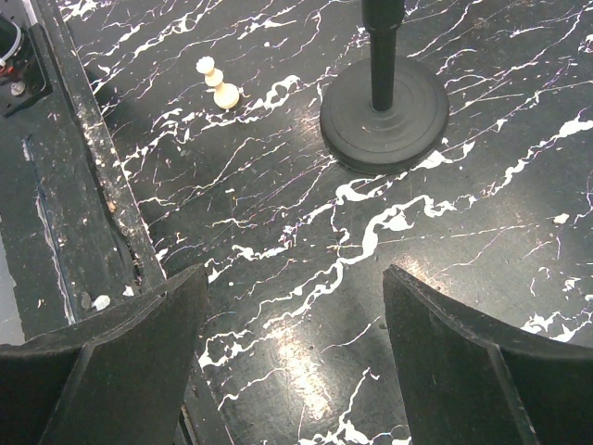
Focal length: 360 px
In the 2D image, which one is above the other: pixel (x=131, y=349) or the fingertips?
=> the fingertips
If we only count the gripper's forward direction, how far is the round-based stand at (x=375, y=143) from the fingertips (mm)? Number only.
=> 166
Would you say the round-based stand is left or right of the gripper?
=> right
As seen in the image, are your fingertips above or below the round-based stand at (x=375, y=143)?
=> below
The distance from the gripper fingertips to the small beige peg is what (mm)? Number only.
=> 263
